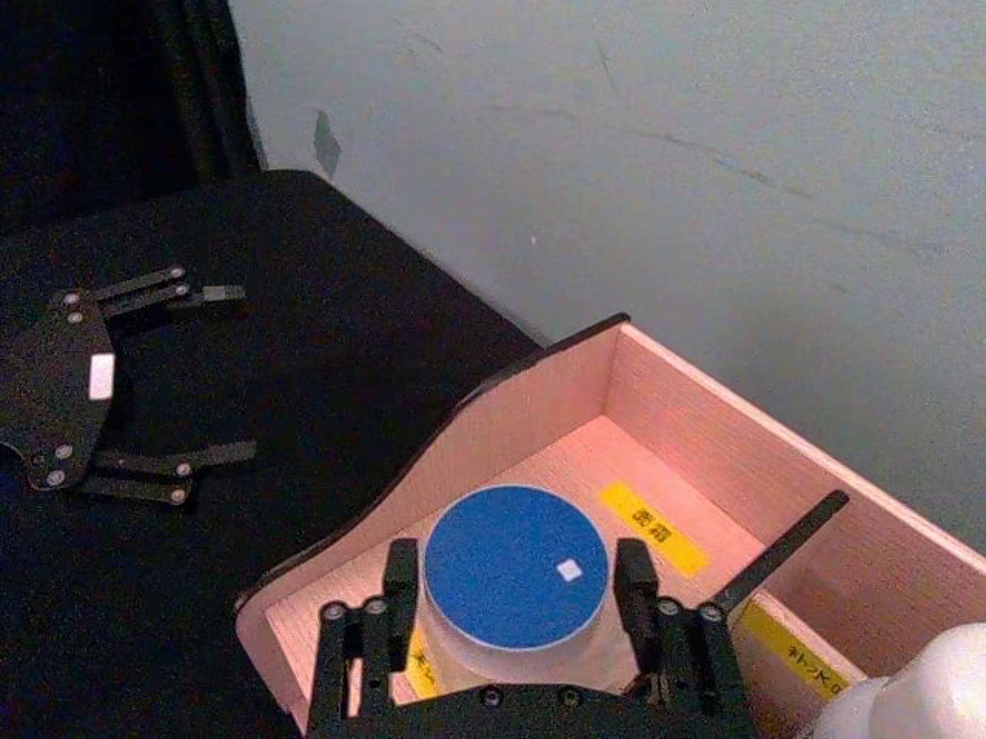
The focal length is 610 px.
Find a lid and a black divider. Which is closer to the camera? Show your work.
Lid: pixel (515, 561), depth ≈ 15.3 cm
Black divider: pixel (778, 547), depth ≈ 18.5 cm
Comparison: 15.3 < 18.5
Closer to the camera: lid
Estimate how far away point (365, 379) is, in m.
0.44
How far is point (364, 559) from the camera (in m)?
0.23
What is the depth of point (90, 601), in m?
0.31
